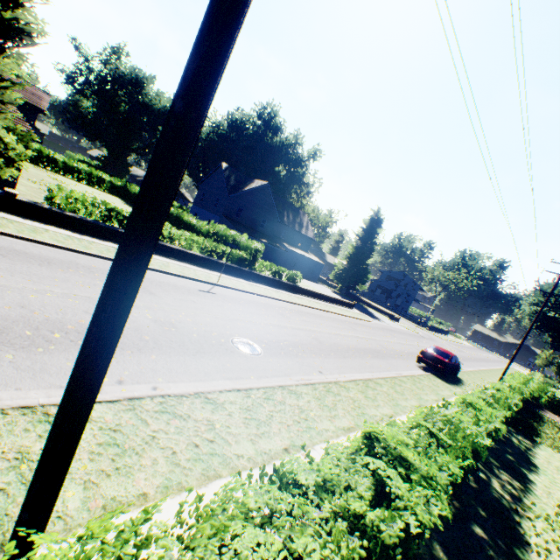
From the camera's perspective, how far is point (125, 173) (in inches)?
2852

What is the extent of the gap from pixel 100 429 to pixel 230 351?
4.72 m

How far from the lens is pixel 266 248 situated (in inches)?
1868

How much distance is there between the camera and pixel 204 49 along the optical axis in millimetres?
1676

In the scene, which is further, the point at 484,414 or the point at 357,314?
the point at 357,314

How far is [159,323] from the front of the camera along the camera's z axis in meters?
8.43

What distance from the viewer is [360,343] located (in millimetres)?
17812

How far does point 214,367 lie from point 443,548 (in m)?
5.76

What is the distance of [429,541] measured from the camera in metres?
4.93

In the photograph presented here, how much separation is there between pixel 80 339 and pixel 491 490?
10976 millimetres

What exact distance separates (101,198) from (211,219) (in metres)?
14.4

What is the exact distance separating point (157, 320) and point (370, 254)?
4524 cm

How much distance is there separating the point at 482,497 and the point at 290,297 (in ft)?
53.2

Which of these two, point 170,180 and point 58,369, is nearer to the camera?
point 170,180

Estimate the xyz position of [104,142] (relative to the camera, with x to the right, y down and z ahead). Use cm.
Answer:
(-4194, -3295, 6694)

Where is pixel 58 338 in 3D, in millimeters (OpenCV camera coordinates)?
(-4608, 1209, 5816)

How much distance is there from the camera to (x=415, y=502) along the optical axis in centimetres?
281

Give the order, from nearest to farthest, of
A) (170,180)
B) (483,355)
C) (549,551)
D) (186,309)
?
(170,180)
(549,551)
(186,309)
(483,355)

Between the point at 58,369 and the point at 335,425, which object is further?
the point at 335,425

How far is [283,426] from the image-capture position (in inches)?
239

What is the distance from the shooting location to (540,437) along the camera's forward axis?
14.7 m

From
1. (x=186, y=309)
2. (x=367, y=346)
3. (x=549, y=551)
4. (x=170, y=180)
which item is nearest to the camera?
(x=170, y=180)

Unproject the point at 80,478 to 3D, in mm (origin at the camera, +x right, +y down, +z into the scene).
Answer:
(-2415, 2404, 3396)
